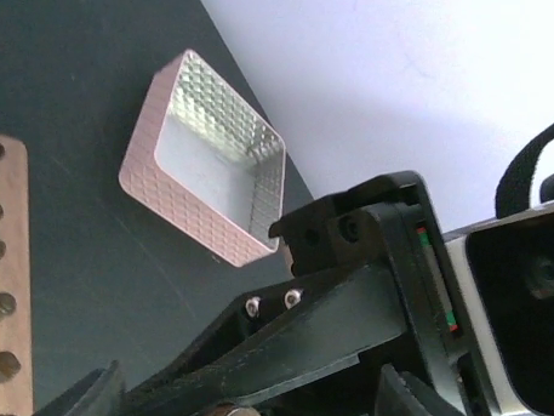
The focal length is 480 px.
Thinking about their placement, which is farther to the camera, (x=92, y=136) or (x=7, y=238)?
(x=92, y=136)

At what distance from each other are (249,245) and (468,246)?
1.218ft

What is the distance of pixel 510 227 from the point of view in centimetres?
10.6

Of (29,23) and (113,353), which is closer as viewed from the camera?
(113,353)

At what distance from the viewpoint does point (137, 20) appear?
535mm

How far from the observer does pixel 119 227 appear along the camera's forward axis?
408mm

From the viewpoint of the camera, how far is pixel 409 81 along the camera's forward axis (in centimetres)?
66.0

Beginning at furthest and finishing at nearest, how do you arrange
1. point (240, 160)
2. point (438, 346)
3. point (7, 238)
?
point (240, 160) → point (7, 238) → point (438, 346)

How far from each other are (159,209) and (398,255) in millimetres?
348

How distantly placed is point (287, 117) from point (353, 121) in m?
0.102

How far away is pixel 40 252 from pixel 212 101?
28.6cm

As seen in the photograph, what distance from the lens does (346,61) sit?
0.680 metres

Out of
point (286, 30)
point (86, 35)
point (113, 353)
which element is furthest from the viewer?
point (286, 30)

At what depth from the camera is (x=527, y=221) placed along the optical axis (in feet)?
0.332

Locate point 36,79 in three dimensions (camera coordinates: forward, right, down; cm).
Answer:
(39.4, -20.3, -10.9)

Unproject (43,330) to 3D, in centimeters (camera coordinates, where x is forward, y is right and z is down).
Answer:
(32.1, -16.4, 8.6)

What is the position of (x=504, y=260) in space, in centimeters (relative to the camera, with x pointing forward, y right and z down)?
(10.8, 5.1, 1.2)

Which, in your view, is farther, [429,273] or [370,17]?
[370,17]

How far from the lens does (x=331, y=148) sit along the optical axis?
0.737m

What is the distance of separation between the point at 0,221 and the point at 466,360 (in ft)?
0.946

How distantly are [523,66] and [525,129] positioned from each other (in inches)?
3.11

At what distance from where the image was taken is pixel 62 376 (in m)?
0.320

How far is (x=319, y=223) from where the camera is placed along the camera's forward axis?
16.1 centimetres
